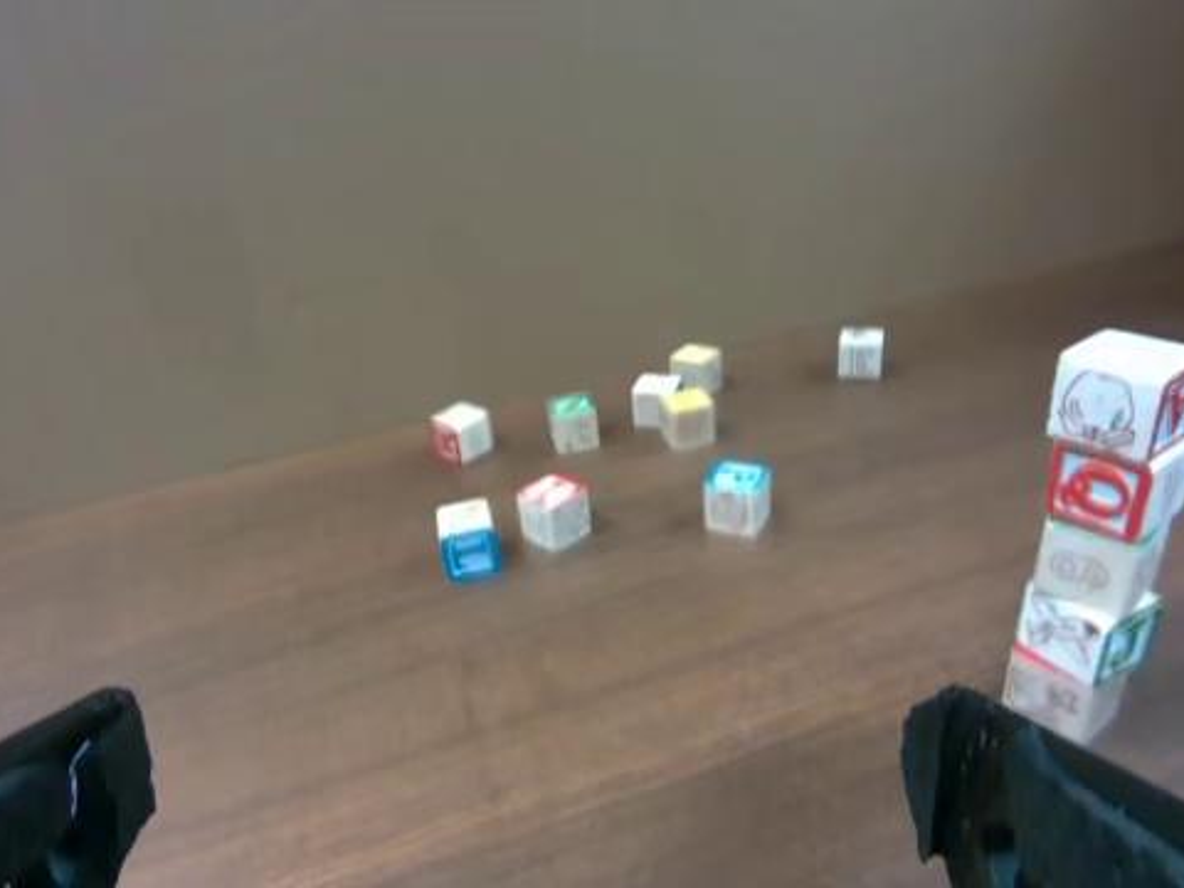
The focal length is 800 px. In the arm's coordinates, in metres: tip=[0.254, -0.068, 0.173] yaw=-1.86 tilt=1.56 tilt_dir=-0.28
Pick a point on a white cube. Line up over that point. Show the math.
White cube: at (1128, 373)
Going straight down, the gripper lands: below the picture
Gap right in the picture ~ 0.172 m
Gap up in the picture ~ 0.154 m
Picture right, in the arm's axes = (cos(yaw), sin(yaw)) = (cos(-1.86), sin(-1.86)) = (-0.285, -0.958)
Picture up, in the arm's axes = (-sin(yaw), cos(yaw)) = (0.958, -0.285)
Move = gap right * picture right + gap up * picture up = 0.172 * (-0.285, -0.958) + 0.154 * (0.958, -0.285) = (0.099, -0.209) m
Target = tip + move = (0.254, -0.068) + (0.099, -0.209) = (0.353, -0.277) m
Distance to move = sqrt(0.099**2 + (-0.209)**2) = 0.231 m
Lined up before moving (within 0.02 m)? 0.231 >= 0.02, so no
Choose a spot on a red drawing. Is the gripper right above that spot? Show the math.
Red drawing: at (1096, 410)
Going straight down, the gripper lands: below the picture
Gap right in the picture ~ 0.169 m
Gap up in the picture ~ 0.159 m
Picture right, in the arm's axes = (cos(yaw), sin(yaw)) = (cos(-1.86), sin(-1.86)) = (-0.285, -0.958)
Picture up, in the arm's axes = (-sin(yaw), cos(yaw)) = (0.958, -0.285)
Move = gap right * picture right + gap up * picture up = 0.169 * (-0.285, -0.958) + 0.159 * (0.958, -0.285) = (0.104, -0.207) m
Target = tip + move = (0.254, -0.068) + (0.104, -0.207) = (0.358, -0.275) m
Distance to move = sqrt(0.104**2 + (-0.207)**2) = 0.232 m
Lined up (within 0.02 m)? 0.232 >= 0.02, so no
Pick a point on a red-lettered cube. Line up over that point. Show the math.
Red-lettered cube: at (1118, 497)
Going straight down, the gripper lands: below the picture
Gap right in the picture ~ 0.176 m
Gap up in the picture ~ 0.149 m
Picture right, in the arm's axes = (cos(yaw), sin(yaw)) = (cos(-1.86), sin(-1.86)) = (-0.285, -0.958)
Picture up, in the arm's axes = (-sin(yaw), cos(yaw)) = (0.958, -0.285)
Move = gap right * picture right + gap up * picture up = 0.176 * (-0.285, -0.958) + 0.149 * (0.958, -0.285) = (0.093, -0.211) m
Target = tip + move = (0.254, -0.068) + (0.093, -0.211) = (0.347, -0.279) m
Distance to move = sqrt(0.093**2 + (-0.211)**2) = 0.231 m
Lined up before moving (within 0.02 m)? 0.231 >= 0.02, so no
